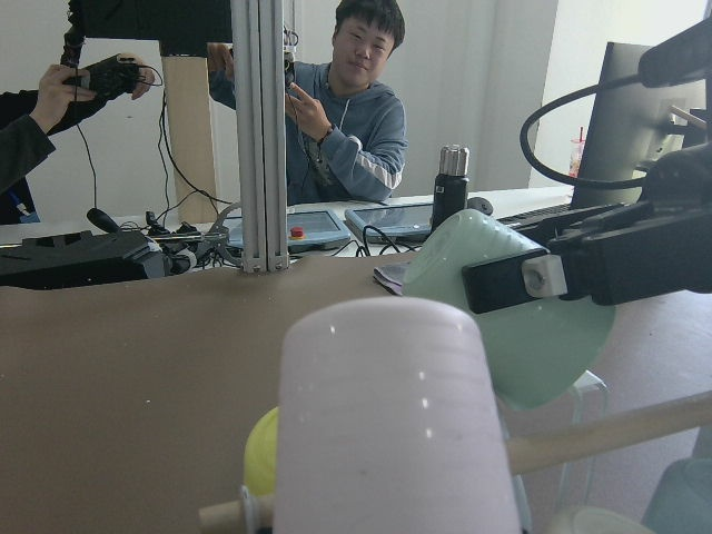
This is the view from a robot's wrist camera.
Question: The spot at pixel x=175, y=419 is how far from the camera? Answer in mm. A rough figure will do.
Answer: The camera's distance to the spot at pixel x=175, y=419 comes out to 467 millimeters.

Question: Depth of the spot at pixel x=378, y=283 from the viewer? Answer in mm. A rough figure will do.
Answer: The spot at pixel x=378, y=283 lies at roughly 754 millimeters from the camera.

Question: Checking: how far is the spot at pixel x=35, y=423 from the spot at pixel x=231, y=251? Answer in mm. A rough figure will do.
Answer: Between the spot at pixel x=35, y=423 and the spot at pixel x=231, y=251, the distance is 666 millimeters.

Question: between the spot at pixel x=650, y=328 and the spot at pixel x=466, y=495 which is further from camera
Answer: For the spot at pixel x=650, y=328 versus the spot at pixel x=466, y=495, the deeper object is the spot at pixel x=650, y=328.

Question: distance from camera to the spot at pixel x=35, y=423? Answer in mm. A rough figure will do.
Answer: The camera sees the spot at pixel x=35, y=423 at a depth of 456 millimeters.

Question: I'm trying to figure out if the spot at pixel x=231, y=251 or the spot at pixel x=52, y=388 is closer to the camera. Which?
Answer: Looking at the spot at pixel x=231, y=251 and the spot at pixel x=52, y=388, what sits nearer the lens is the spot at pixel x=52, y=388.

